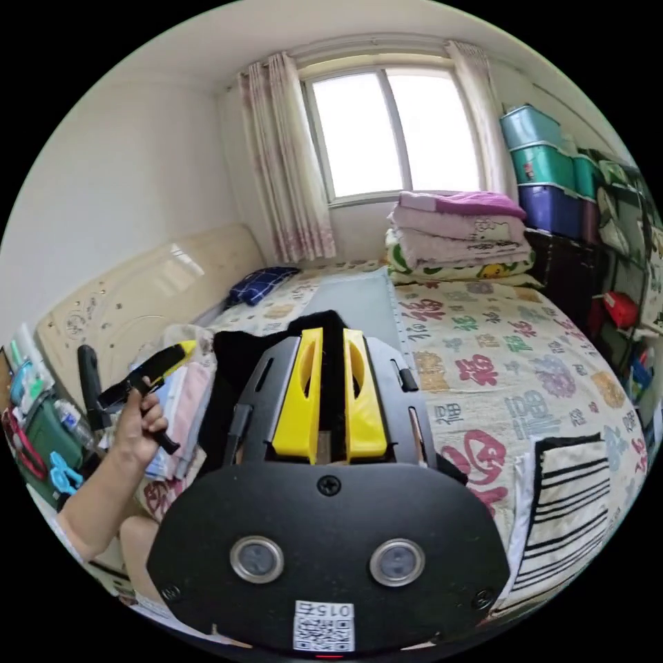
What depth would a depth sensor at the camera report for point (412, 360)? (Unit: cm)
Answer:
70.7 cm
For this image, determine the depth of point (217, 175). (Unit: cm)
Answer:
163.7 cm
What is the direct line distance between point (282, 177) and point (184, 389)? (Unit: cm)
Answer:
212.4 cm
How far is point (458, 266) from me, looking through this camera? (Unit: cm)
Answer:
109.4 cm
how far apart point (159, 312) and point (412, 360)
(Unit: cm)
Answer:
171.9 cm
